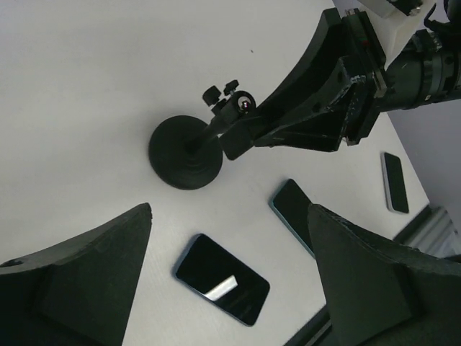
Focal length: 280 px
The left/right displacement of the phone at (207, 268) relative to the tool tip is 3.3 centimeters left.
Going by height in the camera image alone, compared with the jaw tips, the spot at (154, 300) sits lower.
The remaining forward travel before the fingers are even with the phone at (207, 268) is 6.8 centimeters.
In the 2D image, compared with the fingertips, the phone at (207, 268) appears lower.
